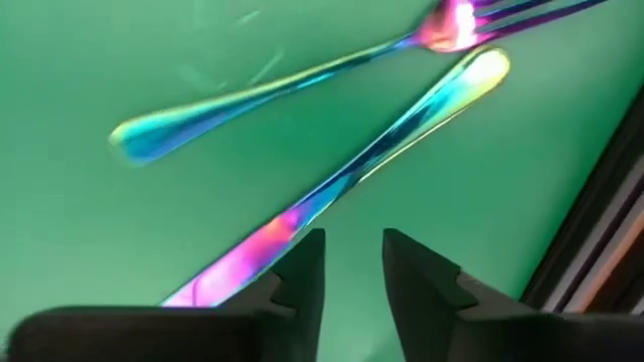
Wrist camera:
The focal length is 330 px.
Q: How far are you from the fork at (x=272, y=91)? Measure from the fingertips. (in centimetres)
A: Looks like 7.3 centimetres.
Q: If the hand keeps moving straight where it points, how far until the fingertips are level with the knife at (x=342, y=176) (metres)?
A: 0.053 metres or so.
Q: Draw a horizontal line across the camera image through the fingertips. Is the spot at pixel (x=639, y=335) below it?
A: Yes.
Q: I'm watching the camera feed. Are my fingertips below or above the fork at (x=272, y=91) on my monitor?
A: In the photo, the fingertips are below the fork at (x=272, y=91).
